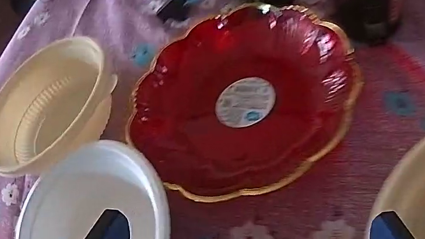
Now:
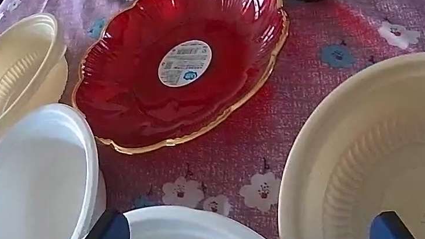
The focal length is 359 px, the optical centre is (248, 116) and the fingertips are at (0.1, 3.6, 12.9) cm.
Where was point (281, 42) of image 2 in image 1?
[355, 92]
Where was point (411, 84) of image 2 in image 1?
out of view
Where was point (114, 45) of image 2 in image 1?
[169, 79]
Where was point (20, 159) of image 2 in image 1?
[66, 193]
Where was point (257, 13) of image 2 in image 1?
[324, 56]
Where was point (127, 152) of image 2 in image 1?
[199, 200]
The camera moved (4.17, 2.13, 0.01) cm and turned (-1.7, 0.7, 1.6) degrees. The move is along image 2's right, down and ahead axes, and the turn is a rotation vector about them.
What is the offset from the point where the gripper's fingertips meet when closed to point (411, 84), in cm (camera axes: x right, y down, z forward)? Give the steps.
Same point in image 1: out of view, so can't triangulate
Depth by eye ≈ 16.7 cm
Right of the camera ≈ 8.2 cm
Down from the camera ≈ -1.6 cm
Offset = (right, down, depth) − fingertips = (8.2, -1.6, 16.7) − (0.1, 3.6, 12.9) = (8.1, -5.2, 3.8) cm
If I closed now, would that point be between the fingertips? no
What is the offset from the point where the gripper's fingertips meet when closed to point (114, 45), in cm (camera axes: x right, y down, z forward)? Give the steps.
Same point in image 1: (169, 79)
Lens distortion: too large to triangulate
Depth by eye ≈ 27.7 cm
Right of the camera ≈ -11.0 cm
Down from the camera ≈ -5.8 cm
Offset = (right, down, depth) − fingertips = (-11.0, -5.8, 27.7) − (0.1, 3.6, 12.9) = (-11.1, -9.4, 14.8) cm
If I closed now, would that point be between the fingertips? no
